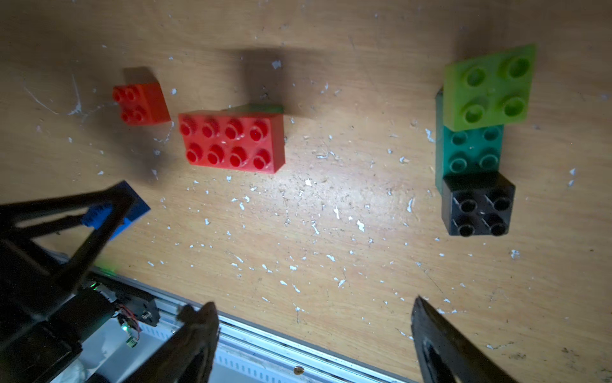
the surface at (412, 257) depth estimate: 19.5 cm
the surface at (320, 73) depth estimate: 15.4 cm
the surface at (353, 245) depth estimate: 20.7 cm
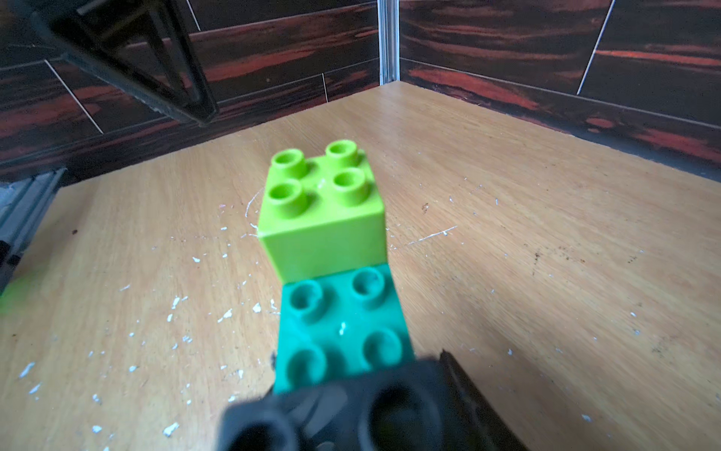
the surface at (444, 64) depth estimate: 54.6 cm
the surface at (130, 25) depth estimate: 13.4 cm
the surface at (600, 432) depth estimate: 14.3 cm
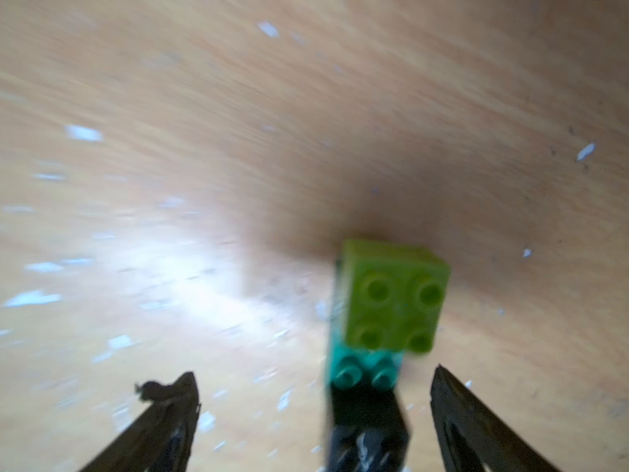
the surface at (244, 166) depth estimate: 10.9 cm
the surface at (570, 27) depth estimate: 10.1 cm
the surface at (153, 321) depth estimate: 12.6 cm
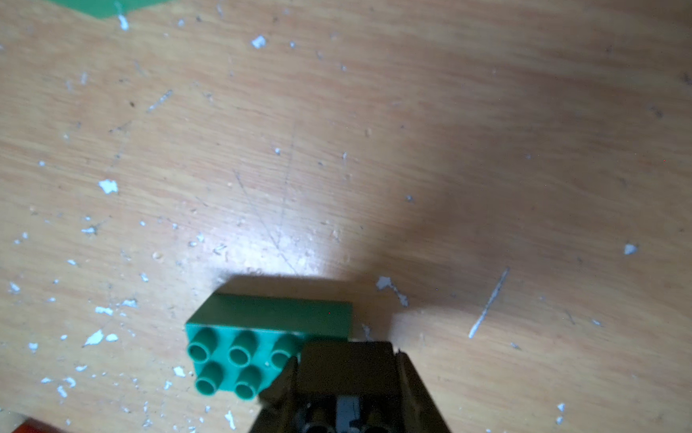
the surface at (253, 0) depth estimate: 8.1 cm
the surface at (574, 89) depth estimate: 8.2 cm
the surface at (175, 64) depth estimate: 8.9 cm
